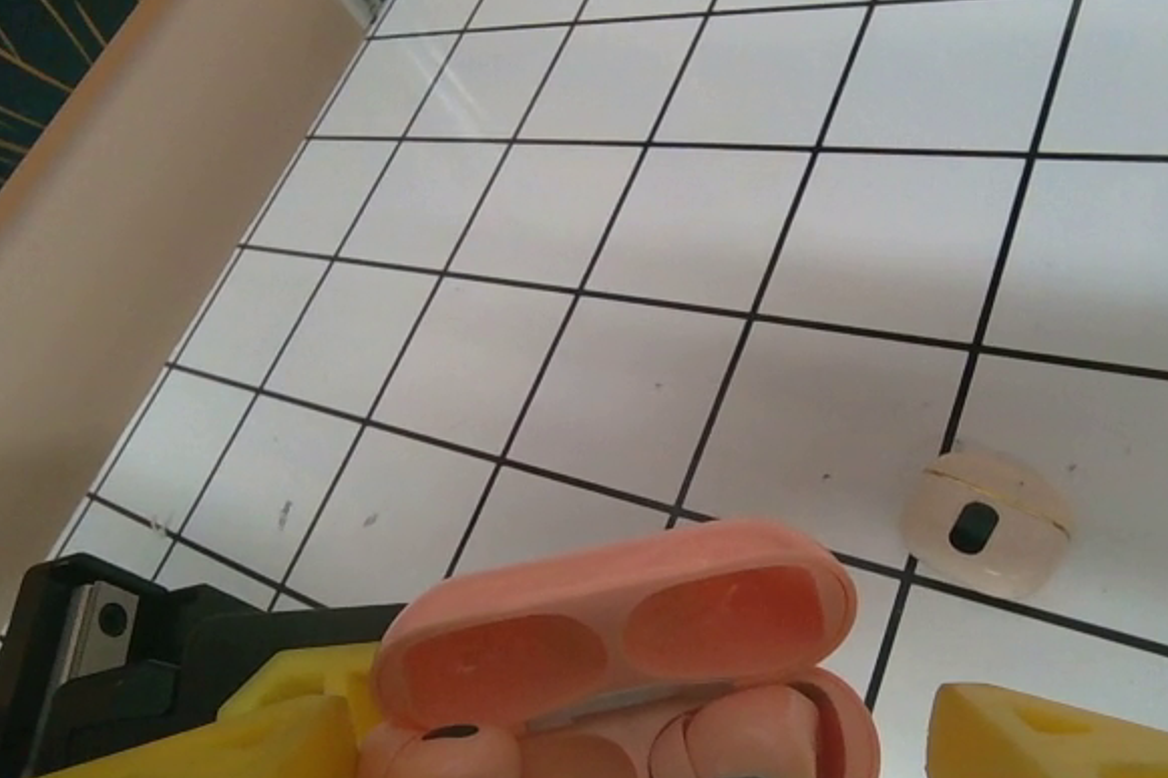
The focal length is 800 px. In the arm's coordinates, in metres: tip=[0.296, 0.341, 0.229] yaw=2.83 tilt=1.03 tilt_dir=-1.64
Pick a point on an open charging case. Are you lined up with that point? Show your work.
Open charging case: pixel (644, 626)
Where the gripper would land if lowered vertically: (661, 744)
Offset right in the image ≈ 0.002 m
Offset up in the image ≈ 0.012 m
Image right, in the arm's axes = (cos(yaw), sin(yaw)) = (cos(2.83), sin(2.83)) = (-0.952, 0.307)
Image up, in the arm's axes = (-sin(yaw), cos(yaw)) = (-0.307, -0.952)
Move = offset right × image right + offset up × image up = 0.002 × (-0.952, 0.307) + 0.012 × (-0.307, -0.952) = (-0.006, -0.011) m
Goal = tip + move = (0.296, 0.341) + (-0.006, -0.011) = (0.290, 0.330) m
Length of the move = √((-0.006)² + (-0.011)²) = 0.013 m
Lined up (within 0.02 m)? 0.013 < 0.02, so yes
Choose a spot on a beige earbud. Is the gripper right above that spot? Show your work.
Beige earbud: pixel (986, 525)
Where the gripper would land if lowered vertically: (661, 744)
Offset right in the image ≈ 0.052 m
Offset up in the image ≈ 0.092 m
Image right, in the arm's axes = (cos(yaw), sin(yaw)) = (cos(2.83), sin(2.83)) = (-0.952, 0.307)
Image up, in the arm's axes = (-sin(yaw), cos(yaw)) = (-0.307, -0.952)
Move = offset right × image right + offset up × image up = 0.052 × (-0.952, 0.307) + 0.092 × (-0.307, -0.952) = (-0.078, -0.072) m
Goal = tip + move = (0.296, 0.341) + (-0.078, -0.072) = (0.218, 0.269) m
Length of the move = √((-0.078)² + (-0.072)²) = 0.106 m
Lined up (within 0.02 m)? 0.106 ≥ 0.02, so no
